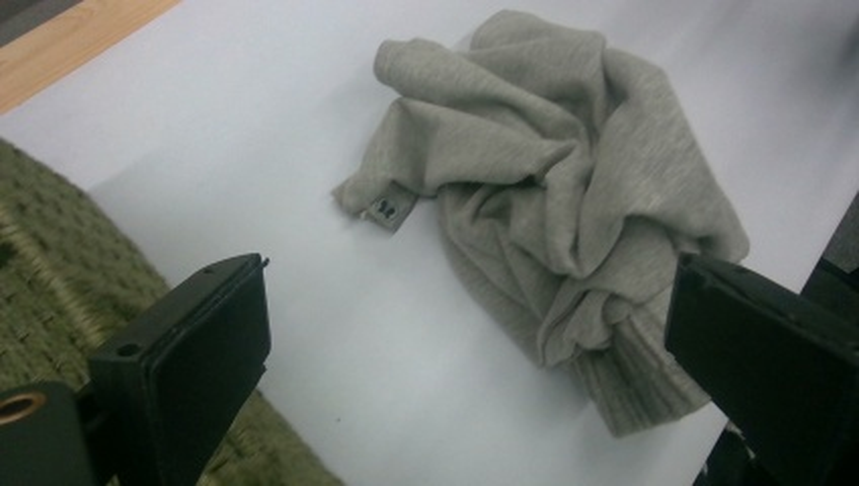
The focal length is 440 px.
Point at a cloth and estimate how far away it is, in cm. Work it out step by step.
Location: (535, 130)
Edges: (479, 300), (666, 76)
Apparent span = sqrt((666 - 479)^2 + (300 - 76)^2) = 292 px
Physical span ≈ 15.4 cm
Depth = focal length * physical span / apparent span = 440 * 15.4 / 292 = 23.2 cm
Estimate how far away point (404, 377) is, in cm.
25.4
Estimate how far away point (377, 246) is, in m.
0.286
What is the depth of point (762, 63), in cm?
35.1
